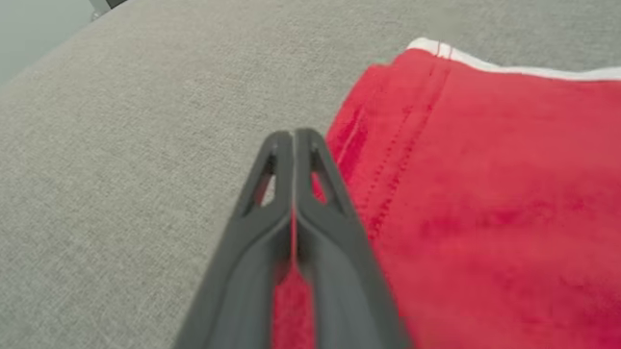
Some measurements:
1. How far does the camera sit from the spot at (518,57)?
22.8 centimeters
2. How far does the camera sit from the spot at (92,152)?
28.1 centimeters
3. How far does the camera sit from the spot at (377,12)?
30.1 centimeters
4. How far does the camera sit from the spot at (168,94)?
30.1 centimeters
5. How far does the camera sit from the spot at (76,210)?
25.1 centimeters
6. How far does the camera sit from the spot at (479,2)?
28.0 centimeters
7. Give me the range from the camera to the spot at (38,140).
31.6 centimeters
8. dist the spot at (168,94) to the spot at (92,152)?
5.9 centimeters
